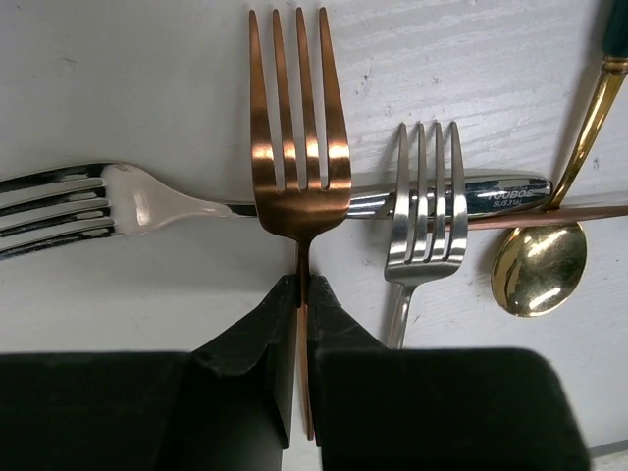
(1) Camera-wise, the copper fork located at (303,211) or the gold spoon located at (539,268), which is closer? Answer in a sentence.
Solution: The copper fork located at (303,211) and the gold spoon located at (539,268) differ in depth, and the closer of them is the copper fork.
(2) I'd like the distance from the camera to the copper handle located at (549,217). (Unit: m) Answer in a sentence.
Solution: Measured from the camera, the copper handle located at (549,217) is 0.142 meters away.
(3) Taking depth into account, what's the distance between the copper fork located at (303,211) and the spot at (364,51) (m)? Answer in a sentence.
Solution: From the copper fork located at (303,211) to the spot at (364,51) it is 0.047 meters.
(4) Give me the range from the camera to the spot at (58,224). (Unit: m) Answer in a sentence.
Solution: The estimated depth of the spot at (58,224) from the camera is 0.119 meters.
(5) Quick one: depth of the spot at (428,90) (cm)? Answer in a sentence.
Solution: In camera coordinates, the spot at (428,90) has a depth of 11.1 centimeters.
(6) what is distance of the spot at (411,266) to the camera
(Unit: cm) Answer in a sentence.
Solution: From where the picture was taken, the spot at (411,266) is about 13.5 centimeters away.
